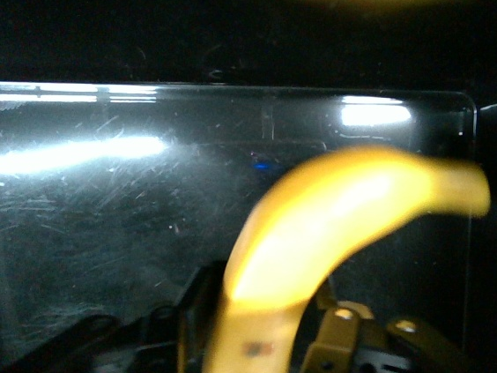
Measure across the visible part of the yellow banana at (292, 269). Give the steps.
True span ≈ 12.1 cm
Opposite edges: (212, 335), (429, 158)
Span in pixels = √((429 - 212)² + (335 - 158)²) = 280 px
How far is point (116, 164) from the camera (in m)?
0.157
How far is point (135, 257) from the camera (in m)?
0.160
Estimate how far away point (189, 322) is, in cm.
12.3
